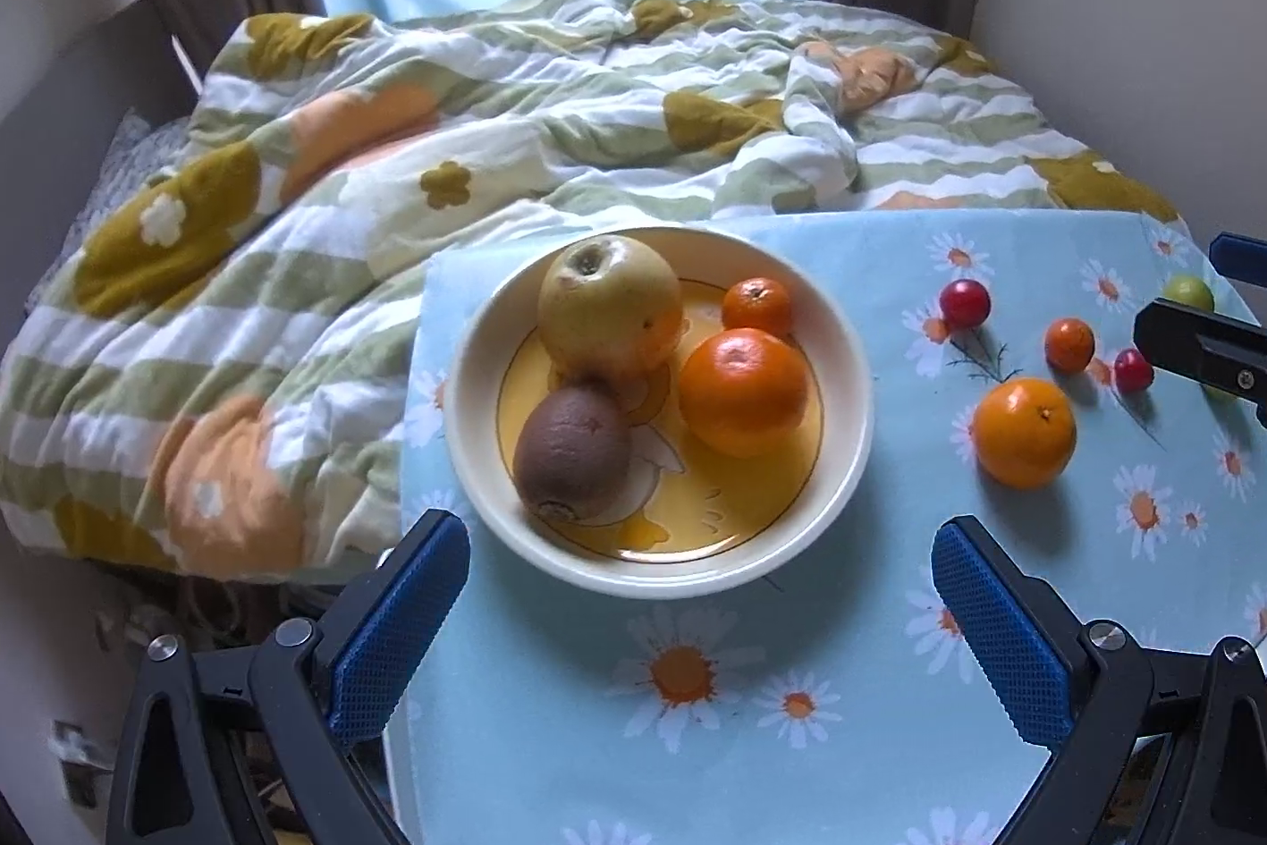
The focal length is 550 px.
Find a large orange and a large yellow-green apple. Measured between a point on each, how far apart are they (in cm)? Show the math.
Large orange: at (744, 386), depth ≈ 22.8 cm
Large yellow-green apple: at (610, 297), depth ≈ 23.5 cm
Gap across the image ≈ 6.9 cm
Depth gap = 23.5 − 22.8 = 0.7 cm
Distance = √(gap across the image² + depth gap²) = √(6.9² + 0.7²) = 6.9 cm
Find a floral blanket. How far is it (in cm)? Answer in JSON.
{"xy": [823, 107], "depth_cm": 71.1}
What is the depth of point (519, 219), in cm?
61.2
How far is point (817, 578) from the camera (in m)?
0.232
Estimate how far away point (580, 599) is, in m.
0.220
